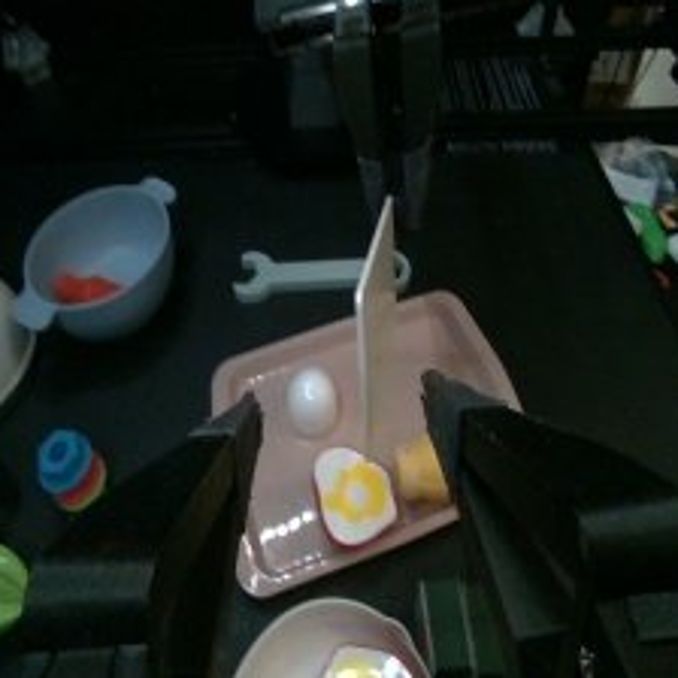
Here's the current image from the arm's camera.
How far apart, point to point, are the spot at pixel 558,19 and the pink tray at 273,522? [cm] Roughly is fine.
About 75 cm
distance camera the wrench at 304,273
[cm] Roughly is fine.
About 45 cm
How far is the blue bowl at 89,243 to the spot at pixel 143,258? [cm] Roughly is fine.
About 5 cm
Estimate the distance between the camera and the blue bowl at 89,243. [cm] Roughly is fine.
About 44 cm
Please identify which of the spot at pixel 49,152 and the pink tray at 273,522 is nearest the camera.
The pink tray at 273,522
Estimate depth: the spot at pixel 558,19. [cm] Roughly is fine.
About 75 cm
Of the spot at pixel 19,125 and the spot at pixel 449,658, which one is farther from the camera?
The spot at pixel 19,125
What's the distance from my viewpoint to the spot at pixel 143,258? [cm] Roughly is fine.
About 45 cm
